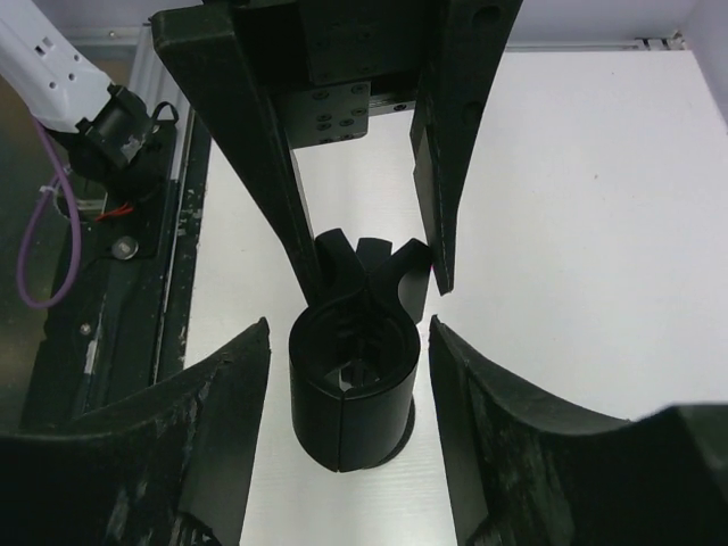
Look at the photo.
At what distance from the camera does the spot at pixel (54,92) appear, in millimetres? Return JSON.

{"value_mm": 389}

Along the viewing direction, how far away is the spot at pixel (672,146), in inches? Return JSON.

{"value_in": 23.5}

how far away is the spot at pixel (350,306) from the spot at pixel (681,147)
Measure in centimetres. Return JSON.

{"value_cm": 63.2}

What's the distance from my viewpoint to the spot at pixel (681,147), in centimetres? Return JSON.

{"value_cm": 59.5}

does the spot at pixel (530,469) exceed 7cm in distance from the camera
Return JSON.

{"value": false}

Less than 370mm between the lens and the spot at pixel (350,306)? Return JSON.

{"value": true}

